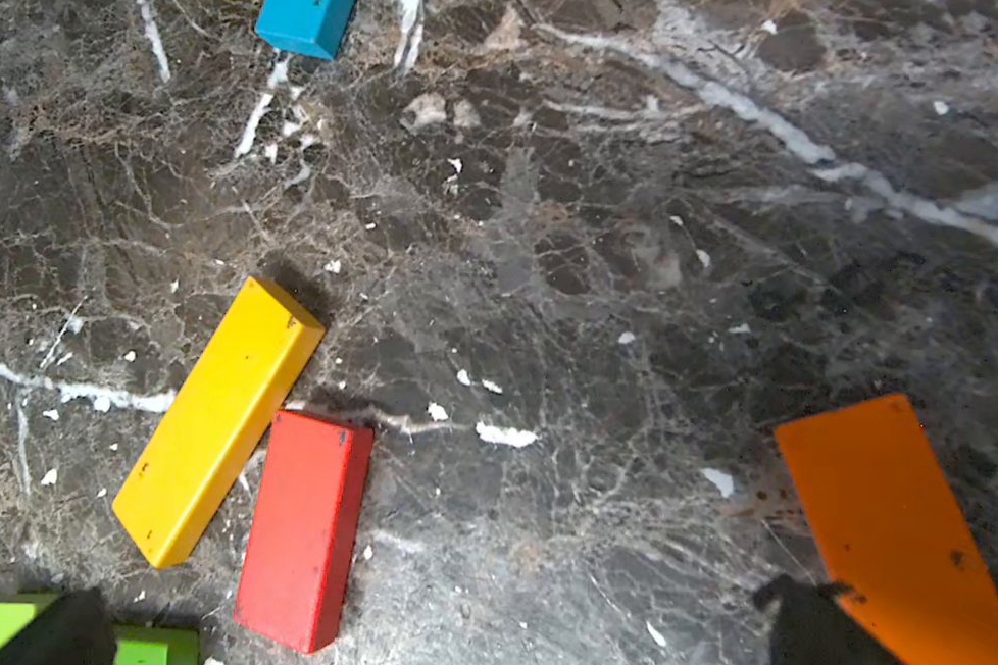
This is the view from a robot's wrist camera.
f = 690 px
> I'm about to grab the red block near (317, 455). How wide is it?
It's about 3.2 cm across.
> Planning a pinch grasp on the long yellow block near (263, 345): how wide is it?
Best guess: 3.2 cm.
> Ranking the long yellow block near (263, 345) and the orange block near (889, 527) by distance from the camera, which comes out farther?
The farther one is the long yellow block.
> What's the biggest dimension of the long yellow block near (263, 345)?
It measures roughly 9.4 cm.
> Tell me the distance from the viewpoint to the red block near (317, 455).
Looks like 20.9 cm.
